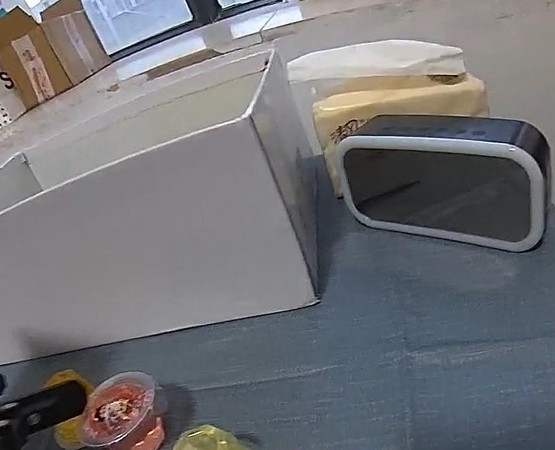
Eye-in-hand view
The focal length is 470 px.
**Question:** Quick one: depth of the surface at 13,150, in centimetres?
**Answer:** Maybe 57.9 centimetres.

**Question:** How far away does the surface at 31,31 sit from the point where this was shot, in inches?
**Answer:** It's 31.1 inches away.

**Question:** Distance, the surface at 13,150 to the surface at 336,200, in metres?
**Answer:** 0.461 metres

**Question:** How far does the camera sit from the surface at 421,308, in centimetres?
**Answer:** 25.0 centimetres.

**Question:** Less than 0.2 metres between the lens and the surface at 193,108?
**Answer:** no

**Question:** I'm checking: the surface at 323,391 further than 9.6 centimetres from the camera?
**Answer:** yes

